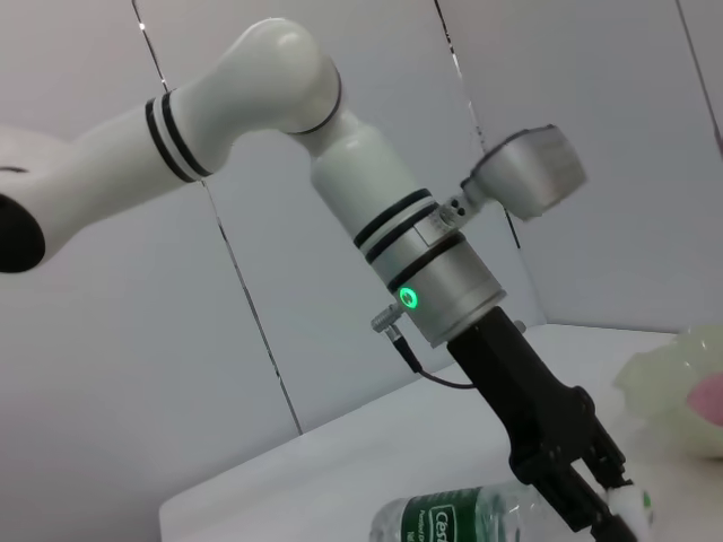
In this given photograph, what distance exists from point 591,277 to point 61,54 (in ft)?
2.366

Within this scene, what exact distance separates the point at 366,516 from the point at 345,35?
63.6 centimetres

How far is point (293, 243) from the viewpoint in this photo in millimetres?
927

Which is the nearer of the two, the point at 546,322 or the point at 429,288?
the point at 429,288

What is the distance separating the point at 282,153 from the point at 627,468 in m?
0.593

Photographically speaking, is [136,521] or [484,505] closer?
[484,505]

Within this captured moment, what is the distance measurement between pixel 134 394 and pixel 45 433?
11.0 centimetres

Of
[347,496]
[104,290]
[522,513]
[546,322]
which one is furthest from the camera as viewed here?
[546,322]

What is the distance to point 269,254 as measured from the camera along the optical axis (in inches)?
36.21

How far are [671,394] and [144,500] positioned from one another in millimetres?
640

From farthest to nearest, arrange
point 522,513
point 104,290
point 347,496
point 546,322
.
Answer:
1. point 546,322
2. point 104,290
3. point 347,496
4. point 522,513

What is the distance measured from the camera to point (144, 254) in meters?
0.877

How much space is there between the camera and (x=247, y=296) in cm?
91.3

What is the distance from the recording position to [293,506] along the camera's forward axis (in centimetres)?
68.1

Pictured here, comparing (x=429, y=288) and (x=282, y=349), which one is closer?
(x=429, y=288)

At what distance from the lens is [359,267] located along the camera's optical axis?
0.952 m

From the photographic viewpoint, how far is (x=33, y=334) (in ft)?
2.754

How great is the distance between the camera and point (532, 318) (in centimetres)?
102.4

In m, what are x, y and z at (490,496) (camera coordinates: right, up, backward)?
(0.073, -0.135, -0.415)

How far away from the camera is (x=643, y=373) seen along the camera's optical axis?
576 mm

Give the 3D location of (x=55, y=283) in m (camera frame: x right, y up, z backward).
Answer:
(-0.384, -0.014, -0.848)

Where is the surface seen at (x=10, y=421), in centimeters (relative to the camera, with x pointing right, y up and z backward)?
(-43.0, -18.0, -83.0)

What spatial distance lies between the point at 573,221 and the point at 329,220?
0.322m
